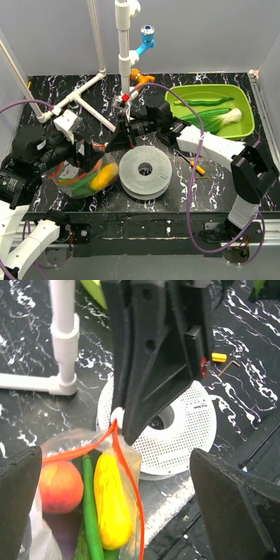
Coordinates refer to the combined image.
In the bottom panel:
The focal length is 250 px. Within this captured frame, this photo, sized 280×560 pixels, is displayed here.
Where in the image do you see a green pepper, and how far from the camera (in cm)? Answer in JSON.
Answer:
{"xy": [89, 514], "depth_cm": 29.5}

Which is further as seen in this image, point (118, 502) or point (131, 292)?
point (118, 502)

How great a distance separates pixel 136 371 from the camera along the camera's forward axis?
0.607 feet

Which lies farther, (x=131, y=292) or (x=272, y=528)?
(x=131, y=292)

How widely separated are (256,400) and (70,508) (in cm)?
43.9

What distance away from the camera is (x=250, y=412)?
53.7cm

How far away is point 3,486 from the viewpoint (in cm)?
9.6

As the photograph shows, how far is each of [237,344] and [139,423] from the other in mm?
480

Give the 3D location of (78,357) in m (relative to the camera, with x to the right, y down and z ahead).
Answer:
(-0.123, -0.126, 0.499)

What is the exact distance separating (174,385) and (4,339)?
41.7cm

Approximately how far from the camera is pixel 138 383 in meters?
0.187

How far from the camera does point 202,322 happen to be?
18.2 cm

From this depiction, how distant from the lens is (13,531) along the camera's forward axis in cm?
10.6

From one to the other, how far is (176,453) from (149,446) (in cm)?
4.4

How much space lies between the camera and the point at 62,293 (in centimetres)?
25.1

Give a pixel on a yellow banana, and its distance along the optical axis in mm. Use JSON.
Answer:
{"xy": [112, 502], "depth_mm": 296}

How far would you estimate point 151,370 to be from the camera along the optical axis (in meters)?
0.192

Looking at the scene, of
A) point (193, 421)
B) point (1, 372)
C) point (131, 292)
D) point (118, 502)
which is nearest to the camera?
point (131, 292)

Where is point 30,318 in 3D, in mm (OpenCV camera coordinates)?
(-229, -213, 509)
